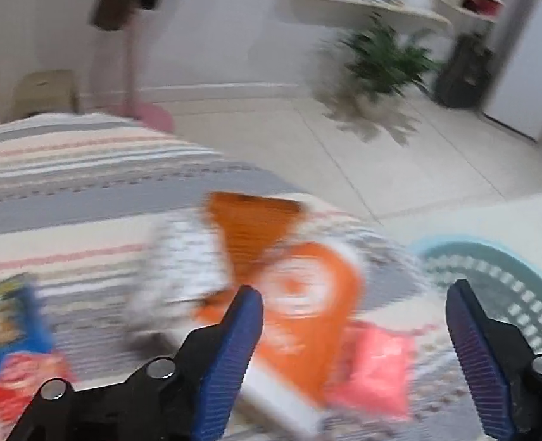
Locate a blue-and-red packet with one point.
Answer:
(7, 345)

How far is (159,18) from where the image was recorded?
1463 mm

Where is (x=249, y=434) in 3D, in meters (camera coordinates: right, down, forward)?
(-0.018, 0.122, 0.200)

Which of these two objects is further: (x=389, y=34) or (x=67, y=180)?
(x=389, y=34)

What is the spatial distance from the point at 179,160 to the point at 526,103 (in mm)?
2487

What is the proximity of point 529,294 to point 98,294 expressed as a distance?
499 mm

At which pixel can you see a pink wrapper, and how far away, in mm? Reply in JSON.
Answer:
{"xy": [375, 370], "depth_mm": 215}

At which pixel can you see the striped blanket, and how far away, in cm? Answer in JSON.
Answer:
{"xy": [38, 180], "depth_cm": 29.4}

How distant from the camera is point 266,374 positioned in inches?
7.05

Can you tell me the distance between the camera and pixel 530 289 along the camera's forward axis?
0.43 m

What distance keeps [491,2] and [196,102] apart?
68.07 inches

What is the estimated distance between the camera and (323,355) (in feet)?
0.65

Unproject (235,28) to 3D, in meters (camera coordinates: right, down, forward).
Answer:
(-0.192, -0.854, 1.612)

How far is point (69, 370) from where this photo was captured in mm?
200

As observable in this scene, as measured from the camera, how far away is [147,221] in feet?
0.96

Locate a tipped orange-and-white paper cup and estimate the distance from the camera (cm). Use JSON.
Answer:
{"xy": [302, 313], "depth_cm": 20.7}

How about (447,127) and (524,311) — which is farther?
(447,127)

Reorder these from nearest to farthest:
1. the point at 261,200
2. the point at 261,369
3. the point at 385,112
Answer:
the point at 261,369 → the point at 261,200 → the point at 385,112

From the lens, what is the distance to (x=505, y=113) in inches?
84.57

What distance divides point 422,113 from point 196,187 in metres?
2.11

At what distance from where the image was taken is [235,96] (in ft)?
6.09
